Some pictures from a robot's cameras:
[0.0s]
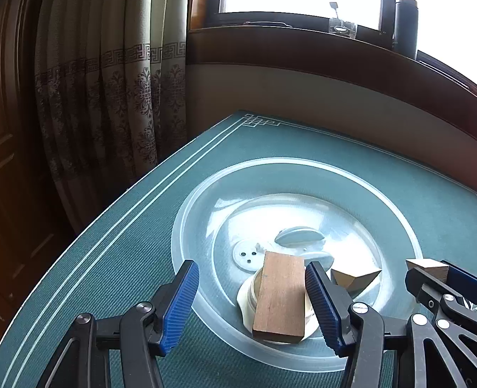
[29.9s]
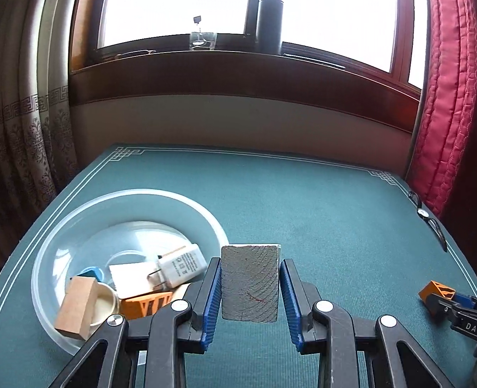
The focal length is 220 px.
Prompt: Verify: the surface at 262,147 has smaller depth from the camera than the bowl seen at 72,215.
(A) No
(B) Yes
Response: (A)

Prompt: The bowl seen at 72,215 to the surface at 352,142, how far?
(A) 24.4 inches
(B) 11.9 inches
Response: (A)

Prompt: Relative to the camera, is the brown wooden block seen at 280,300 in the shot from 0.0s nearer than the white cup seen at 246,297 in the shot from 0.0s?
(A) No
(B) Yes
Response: (B)

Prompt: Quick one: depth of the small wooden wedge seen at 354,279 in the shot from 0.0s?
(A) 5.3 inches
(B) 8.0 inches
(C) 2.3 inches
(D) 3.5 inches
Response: (A)

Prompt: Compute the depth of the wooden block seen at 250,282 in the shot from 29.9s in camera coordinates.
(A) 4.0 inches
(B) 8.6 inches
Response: (A)

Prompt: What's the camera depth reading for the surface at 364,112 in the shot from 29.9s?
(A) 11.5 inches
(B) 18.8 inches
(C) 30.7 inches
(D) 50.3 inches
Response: (B)

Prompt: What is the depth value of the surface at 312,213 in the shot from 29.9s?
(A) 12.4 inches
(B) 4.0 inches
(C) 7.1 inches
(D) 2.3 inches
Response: (A)

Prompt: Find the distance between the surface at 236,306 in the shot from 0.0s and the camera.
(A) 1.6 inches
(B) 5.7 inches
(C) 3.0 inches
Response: (B)

